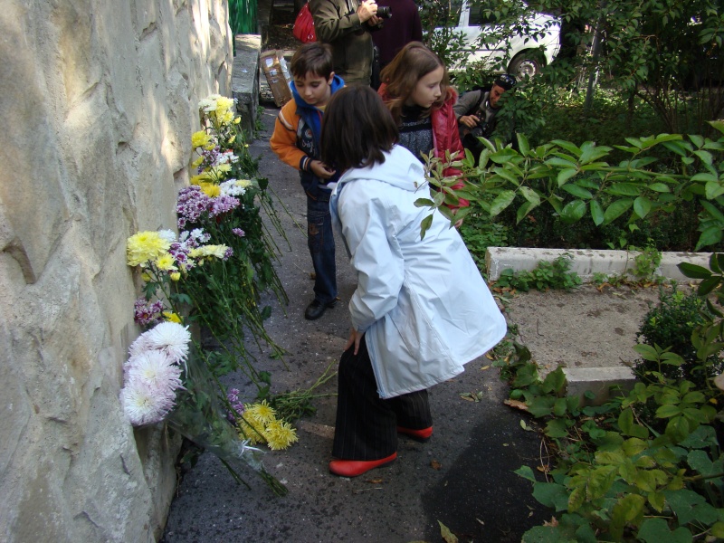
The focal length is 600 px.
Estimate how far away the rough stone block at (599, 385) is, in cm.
301.2
